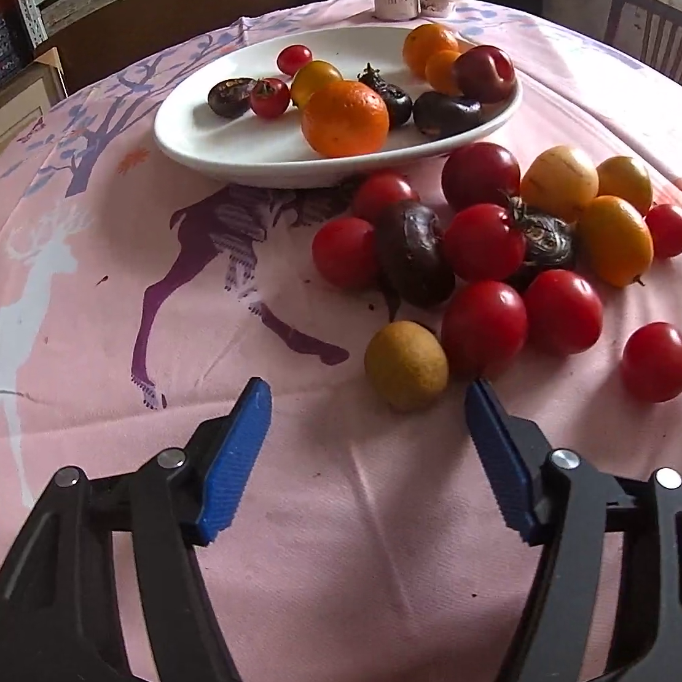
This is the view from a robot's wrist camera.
<question>If this photo were mirrored horizontally, which would appear on the left, the small yellow fruit at 404,356 or the red tomato at 657,359?
a: the red tomato
b: the small yellow fruit</question>
<answer>a</answer>
<question>If a pointer moved straight across the picture from left to right, would it pass the red tomato at 657,359 before the small yellow fruit at 404,356?
a: yes
b: no</question>
<answer>b</answer>
